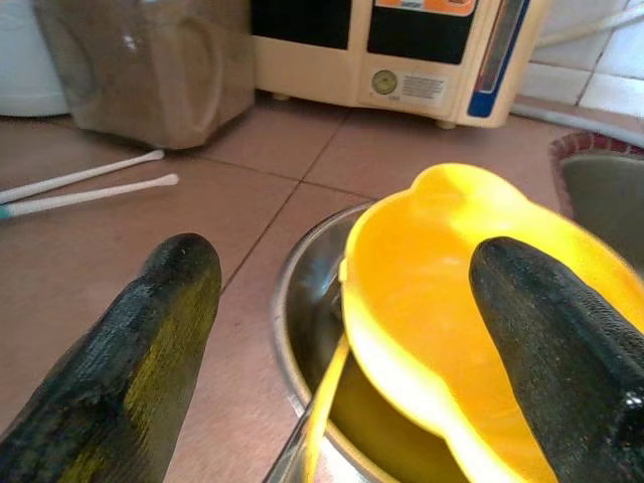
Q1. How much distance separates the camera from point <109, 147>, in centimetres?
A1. 30.1cm

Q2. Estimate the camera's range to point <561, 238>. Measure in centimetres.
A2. 17.5cm

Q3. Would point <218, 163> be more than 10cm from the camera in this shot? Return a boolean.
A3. true

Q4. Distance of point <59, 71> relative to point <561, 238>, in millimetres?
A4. 319mm

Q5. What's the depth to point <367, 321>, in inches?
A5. 5.2in

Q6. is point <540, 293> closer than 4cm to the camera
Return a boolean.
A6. false

